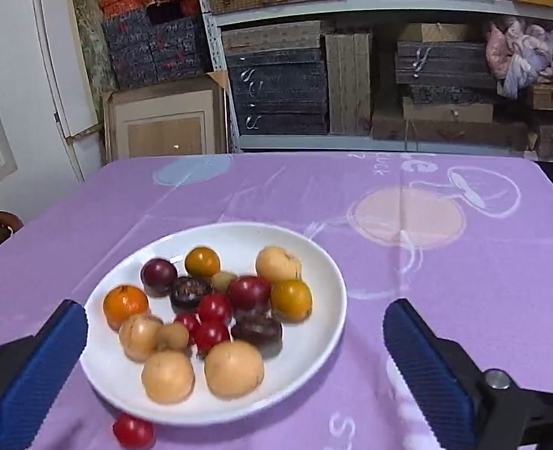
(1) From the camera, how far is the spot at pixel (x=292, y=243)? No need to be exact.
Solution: around 40 centimetres
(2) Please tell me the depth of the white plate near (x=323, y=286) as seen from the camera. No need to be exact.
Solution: around 34 centimetres
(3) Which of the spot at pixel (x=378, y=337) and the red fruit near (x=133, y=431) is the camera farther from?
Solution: the spot at pixel (x=378, y=337)
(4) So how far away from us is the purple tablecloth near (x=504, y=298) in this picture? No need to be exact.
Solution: around 32 centimetres
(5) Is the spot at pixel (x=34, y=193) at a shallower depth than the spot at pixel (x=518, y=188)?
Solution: no
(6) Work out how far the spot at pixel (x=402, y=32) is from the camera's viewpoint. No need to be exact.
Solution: around 114 centimetres
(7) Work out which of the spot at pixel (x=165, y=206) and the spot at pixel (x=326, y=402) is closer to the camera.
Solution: the spot at pixel (x=326, y=402)
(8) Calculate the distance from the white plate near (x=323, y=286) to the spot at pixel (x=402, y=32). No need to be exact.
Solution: around 119 centimetres
